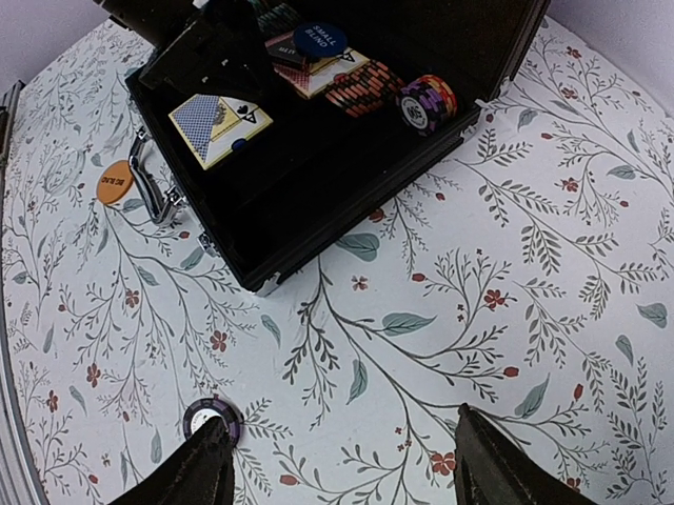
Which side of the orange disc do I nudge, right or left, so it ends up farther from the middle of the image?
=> Right.
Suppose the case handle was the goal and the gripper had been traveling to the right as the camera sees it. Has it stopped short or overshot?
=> Overshot.
